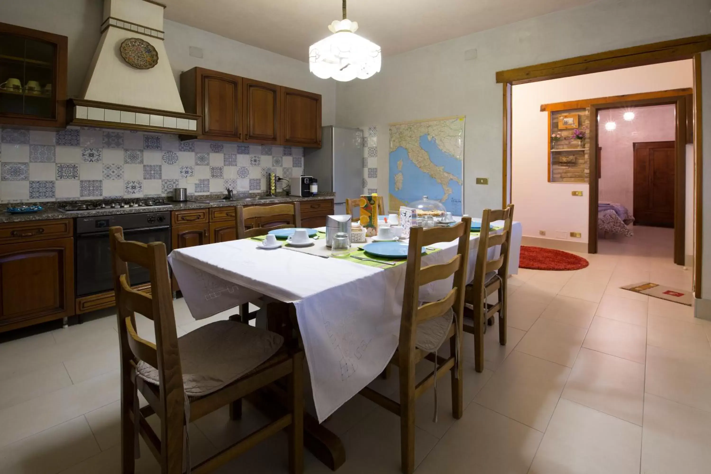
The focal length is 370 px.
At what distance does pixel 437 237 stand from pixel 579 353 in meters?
1.62

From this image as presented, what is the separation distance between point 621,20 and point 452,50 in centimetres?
156

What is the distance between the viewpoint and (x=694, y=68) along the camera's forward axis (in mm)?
2842

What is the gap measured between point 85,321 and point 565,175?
20.1 ft

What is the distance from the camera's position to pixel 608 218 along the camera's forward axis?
20.7 feet

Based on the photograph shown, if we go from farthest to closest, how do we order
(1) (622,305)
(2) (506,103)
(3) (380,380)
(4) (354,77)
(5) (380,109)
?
(5) (380,109) > (2) (506,103) > (1) (622,305) > (4) (354,77) > (3) (380,380)

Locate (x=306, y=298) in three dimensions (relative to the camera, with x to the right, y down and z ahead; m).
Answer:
(-0.15, 0.18, 1.08)

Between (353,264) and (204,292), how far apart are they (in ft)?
2.41

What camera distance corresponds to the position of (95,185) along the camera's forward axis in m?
3.23

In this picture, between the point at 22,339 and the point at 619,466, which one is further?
the point at 22,339

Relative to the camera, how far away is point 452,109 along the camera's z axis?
13.6 ft

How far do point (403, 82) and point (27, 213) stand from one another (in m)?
3.93

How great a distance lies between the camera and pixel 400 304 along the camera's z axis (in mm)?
1479

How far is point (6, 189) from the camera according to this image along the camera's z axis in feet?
9.29

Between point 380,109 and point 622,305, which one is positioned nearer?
point 622,305

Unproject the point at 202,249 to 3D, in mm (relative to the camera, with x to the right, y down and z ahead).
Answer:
(-729, 59, 1736)

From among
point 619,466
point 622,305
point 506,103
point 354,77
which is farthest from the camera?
point 506,103

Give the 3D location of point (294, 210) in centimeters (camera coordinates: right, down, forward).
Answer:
(-41, -18, 244)

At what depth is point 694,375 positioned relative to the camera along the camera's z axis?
6.63ft

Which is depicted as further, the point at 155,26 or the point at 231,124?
the point at 231,124

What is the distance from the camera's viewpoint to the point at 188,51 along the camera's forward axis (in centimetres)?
378

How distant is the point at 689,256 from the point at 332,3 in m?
4.96

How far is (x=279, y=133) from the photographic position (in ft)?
14.0
